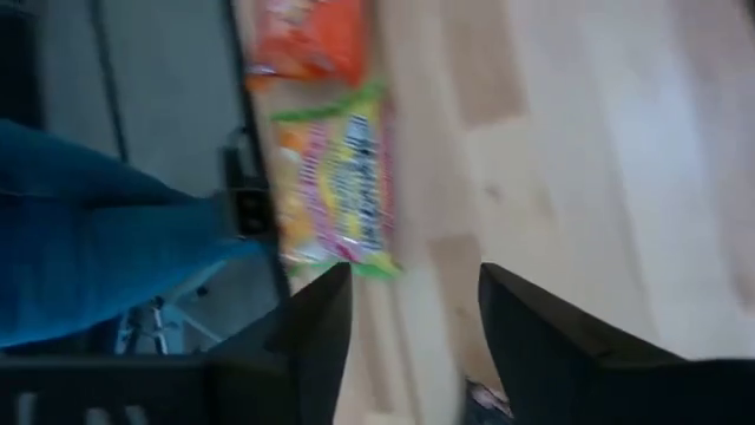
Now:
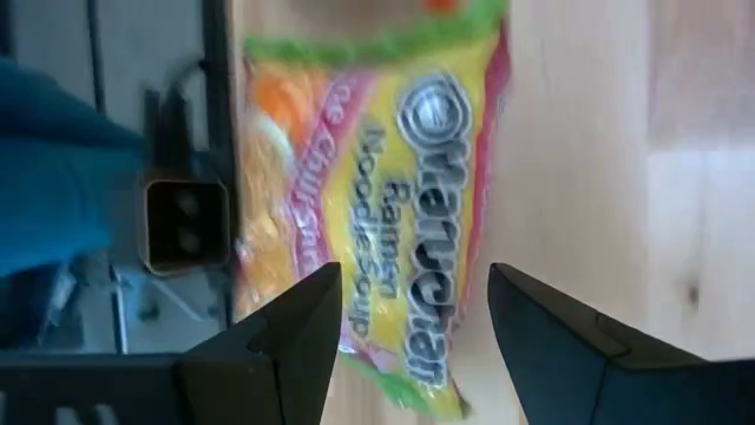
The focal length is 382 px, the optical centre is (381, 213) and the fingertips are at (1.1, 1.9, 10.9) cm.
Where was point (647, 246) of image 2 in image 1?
[474, 178]
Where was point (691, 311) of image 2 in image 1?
[495, 202]
